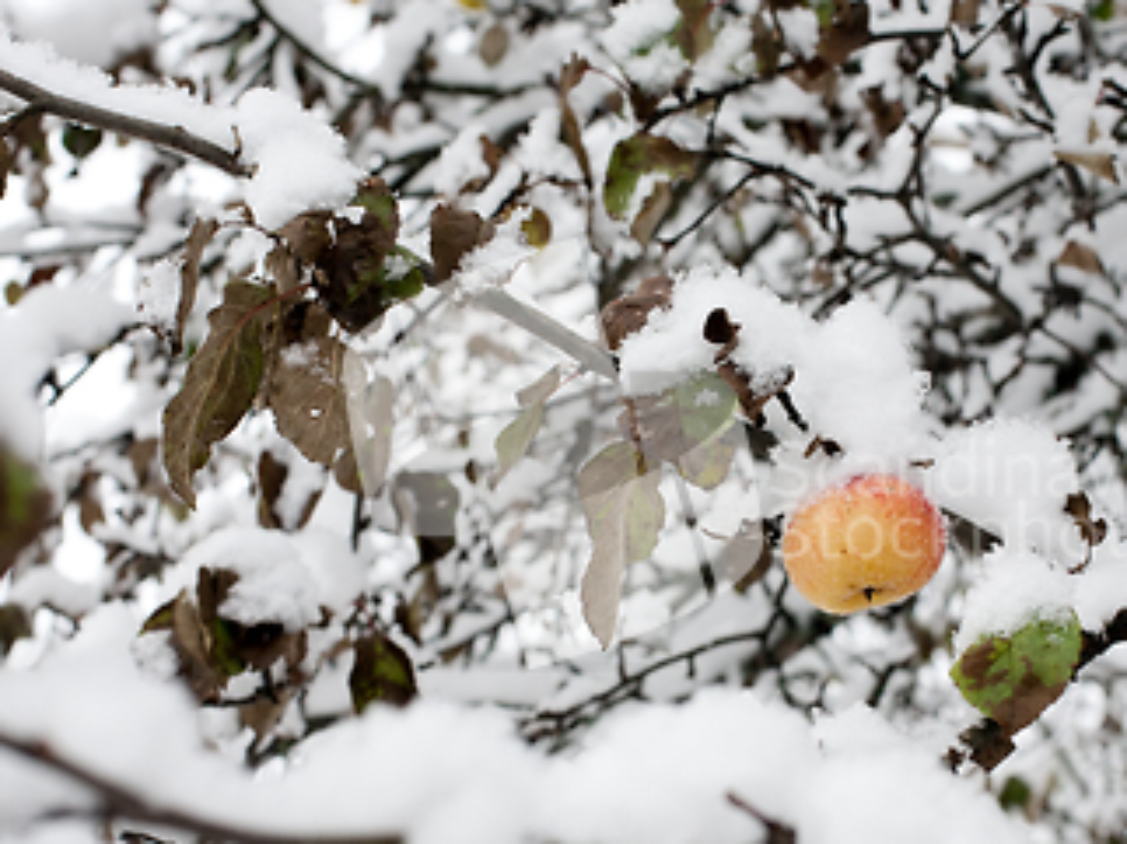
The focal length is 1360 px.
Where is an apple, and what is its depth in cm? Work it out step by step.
Pixel: (862, 544)
Edge pixels: (789, 569), (943, 520)
Size in the image = √((943 - 789)² + (569 - 520)²) = 162 px
Actual size ≈ 5.8 cm
Depth = focal length · actual size / size in the image = 1360 · 5.8 / 162 = 48.7 cm
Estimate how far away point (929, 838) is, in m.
0.34
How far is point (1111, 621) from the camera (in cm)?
46.9
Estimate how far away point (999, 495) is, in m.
0.53
